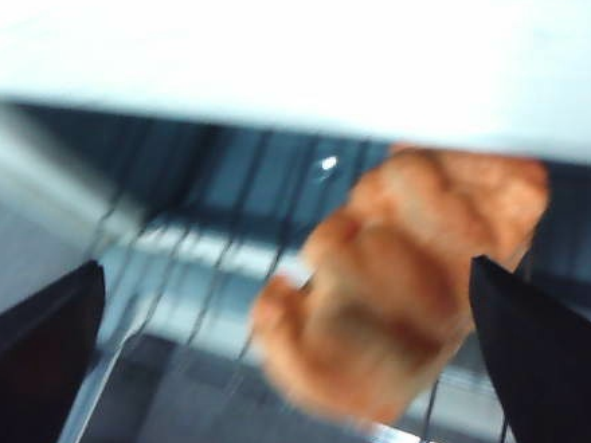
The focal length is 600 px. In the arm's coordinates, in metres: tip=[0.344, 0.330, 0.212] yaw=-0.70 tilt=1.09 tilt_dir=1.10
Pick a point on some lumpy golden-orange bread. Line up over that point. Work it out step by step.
Lumpy golden-orange bread: at (353, 342)
Spot straight below the gripper: (378, 369)
Gap right in the image ≈ -0.006 m
Gap up in the image ≈ 0.007 m
Image right, in the arm's axes = (cos(yaw), sin(yaw)) = (cos(-0.70), sin(-0.70)) = (0.765, -0.644)
Image up, in the arm's axes = (-sin(yaw), cos(yaw)) = (0.644, 0.765)
Move = gap right × image right + gap up × image up = -0.006 × (0.765, -0.644) + 0.007 × (0.644, 0.765) = (0.000, 0.009) m
New position = tip + move = (0.344, 0.330) + (0.000, 0.009) = (0.344, 0.339) m
Distance to move = √(0.000² + 0.009²) = 0.009 m
Lined up already (within 0.02 m)? 0.009 < 0.02, so yes
